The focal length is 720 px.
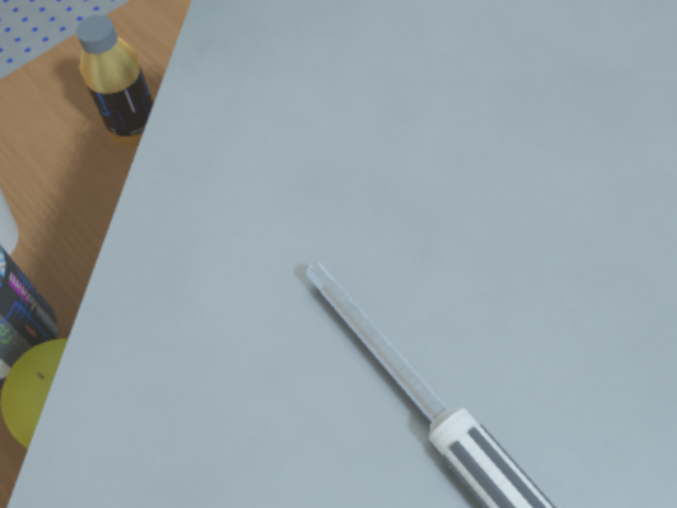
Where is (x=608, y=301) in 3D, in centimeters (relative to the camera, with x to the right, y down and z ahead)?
(9.9, 1.7, 27.3)

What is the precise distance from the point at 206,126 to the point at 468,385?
0.527 ft

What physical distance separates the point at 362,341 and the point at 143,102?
42.0 cm

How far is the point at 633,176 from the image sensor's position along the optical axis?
30.1 cm

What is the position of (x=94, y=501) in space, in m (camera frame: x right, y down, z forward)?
(-0.083, 0.084, 0.239)

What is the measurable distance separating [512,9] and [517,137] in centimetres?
7.8

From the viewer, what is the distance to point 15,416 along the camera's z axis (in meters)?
0.452

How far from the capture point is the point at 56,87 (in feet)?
2.239

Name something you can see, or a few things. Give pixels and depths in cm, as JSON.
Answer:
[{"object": "bottle", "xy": [114, 81], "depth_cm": 57.1}, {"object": "screwdriver", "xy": [492, 475], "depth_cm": 22.7}]

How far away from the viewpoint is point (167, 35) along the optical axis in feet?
2.340

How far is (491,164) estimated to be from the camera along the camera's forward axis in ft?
1.003

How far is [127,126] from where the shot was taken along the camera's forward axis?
2.028 feet

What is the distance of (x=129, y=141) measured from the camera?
0.636 m

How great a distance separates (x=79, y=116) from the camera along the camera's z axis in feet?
2.175
